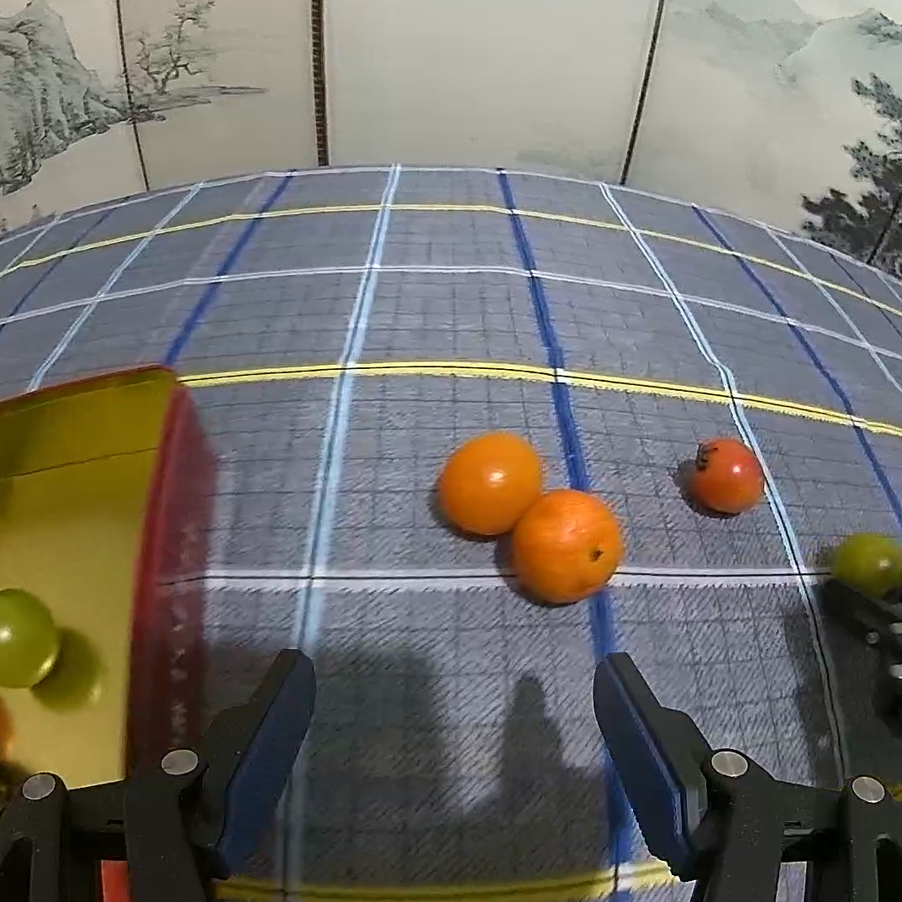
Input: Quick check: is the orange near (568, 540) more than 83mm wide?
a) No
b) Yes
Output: a
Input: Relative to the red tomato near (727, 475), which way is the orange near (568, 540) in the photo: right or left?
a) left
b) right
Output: a
